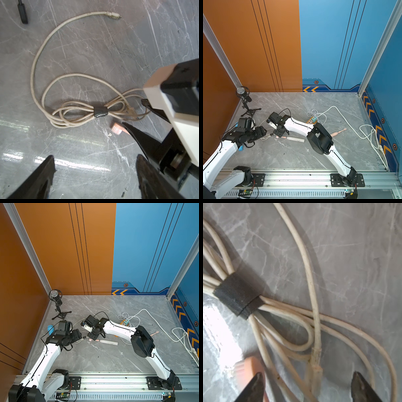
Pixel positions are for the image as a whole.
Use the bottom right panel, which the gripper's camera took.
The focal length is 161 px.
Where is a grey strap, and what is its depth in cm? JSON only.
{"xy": [238, 294], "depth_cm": 10.1}
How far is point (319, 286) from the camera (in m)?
0.120
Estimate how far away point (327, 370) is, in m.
0.123
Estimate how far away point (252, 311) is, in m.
0.102
